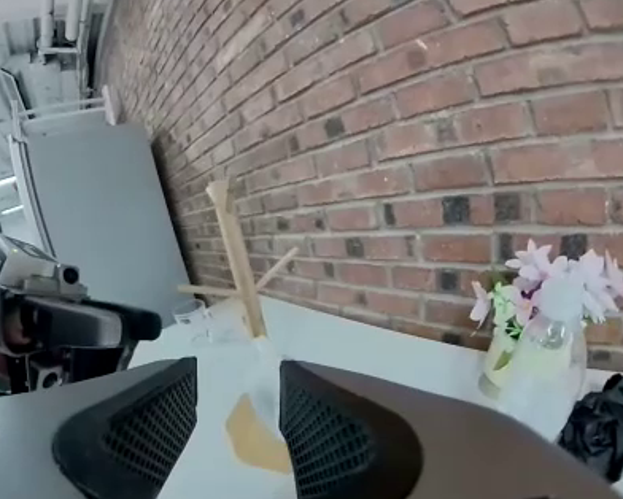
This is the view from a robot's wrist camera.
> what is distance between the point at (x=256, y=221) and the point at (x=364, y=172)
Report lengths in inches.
13.5 inches.
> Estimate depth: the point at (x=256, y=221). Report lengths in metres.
0.664 metres.
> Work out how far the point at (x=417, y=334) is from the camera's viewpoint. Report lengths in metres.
0.478 metres.
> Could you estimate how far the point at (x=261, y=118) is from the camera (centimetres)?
52.3 centimetres.
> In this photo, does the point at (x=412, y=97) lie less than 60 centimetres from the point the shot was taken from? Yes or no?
Yes.
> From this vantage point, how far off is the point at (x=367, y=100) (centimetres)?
38.3 centimetres.
